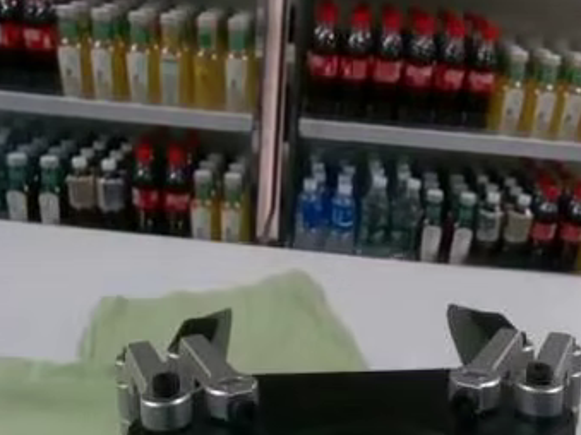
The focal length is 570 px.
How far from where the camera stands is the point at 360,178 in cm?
144.4

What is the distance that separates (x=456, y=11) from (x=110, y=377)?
1.423 m

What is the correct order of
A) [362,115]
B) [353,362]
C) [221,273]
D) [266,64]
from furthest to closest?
[362,115], [266,64], [221,273], [353,362]

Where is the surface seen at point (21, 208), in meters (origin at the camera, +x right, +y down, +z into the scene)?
(-0.631, -0.021, 1.422)

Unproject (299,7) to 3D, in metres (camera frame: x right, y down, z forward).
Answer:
(0.021, -0.425, 1.171)

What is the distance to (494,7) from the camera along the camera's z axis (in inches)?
58.20

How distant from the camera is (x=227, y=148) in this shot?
1.549 m

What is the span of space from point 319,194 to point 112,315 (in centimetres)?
99.3

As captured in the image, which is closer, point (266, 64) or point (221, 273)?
point (221, 273)

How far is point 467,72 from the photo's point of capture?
1.253 meters

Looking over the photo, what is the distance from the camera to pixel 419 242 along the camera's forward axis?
136.0 cm

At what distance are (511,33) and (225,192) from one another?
2.907 ft

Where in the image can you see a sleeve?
(237,317)

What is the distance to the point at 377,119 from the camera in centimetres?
129.1

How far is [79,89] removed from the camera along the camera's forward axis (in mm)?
1326

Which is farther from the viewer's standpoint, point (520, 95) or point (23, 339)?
point (520, 95)

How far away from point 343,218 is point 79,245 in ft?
2.958

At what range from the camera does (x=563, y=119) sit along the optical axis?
124.8 centimetres
